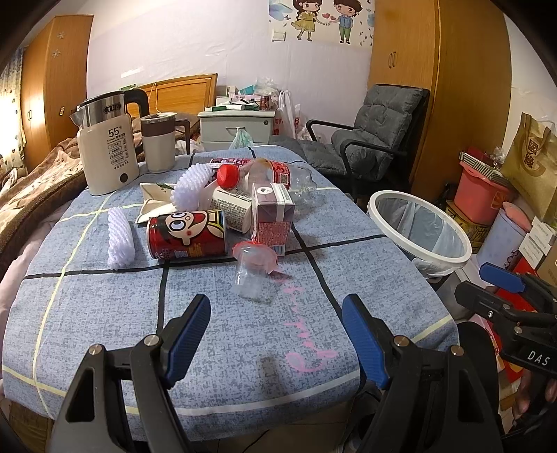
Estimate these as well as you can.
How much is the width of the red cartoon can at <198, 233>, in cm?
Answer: The red cartoon can at <198, 233>: about 4.8 cm.
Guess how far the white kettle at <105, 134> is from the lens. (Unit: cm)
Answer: Its depth is about 28.9 cm.
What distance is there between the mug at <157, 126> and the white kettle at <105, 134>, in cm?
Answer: Best guess: 12.2 cm.
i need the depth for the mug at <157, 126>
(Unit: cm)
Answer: Roughly 36.9 cm.
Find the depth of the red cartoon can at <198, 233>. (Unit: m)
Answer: I'd estimate 0.205 m.
